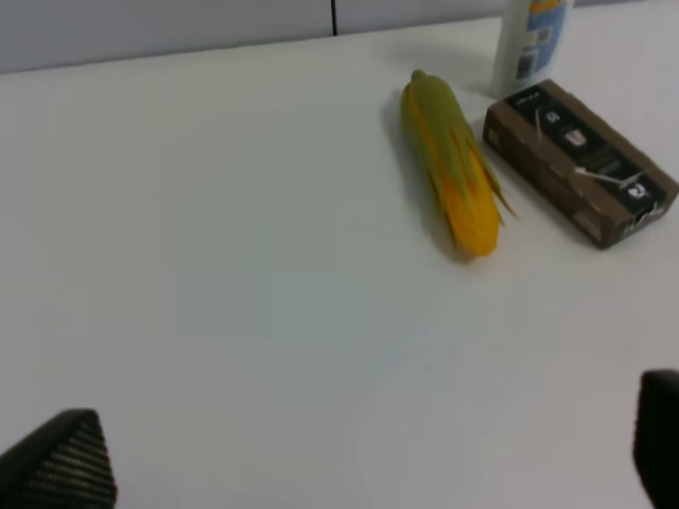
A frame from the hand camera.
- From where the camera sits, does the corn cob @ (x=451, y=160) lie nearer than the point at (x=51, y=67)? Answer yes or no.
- yes
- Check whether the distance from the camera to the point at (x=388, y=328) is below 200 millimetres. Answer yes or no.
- no
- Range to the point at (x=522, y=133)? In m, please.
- 0.550 metres
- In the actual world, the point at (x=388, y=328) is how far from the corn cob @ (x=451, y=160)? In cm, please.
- 14.9 centimetres
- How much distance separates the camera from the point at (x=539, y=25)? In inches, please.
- 21.8 inches
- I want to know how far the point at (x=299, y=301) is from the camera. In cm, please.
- 50.1 centimetres
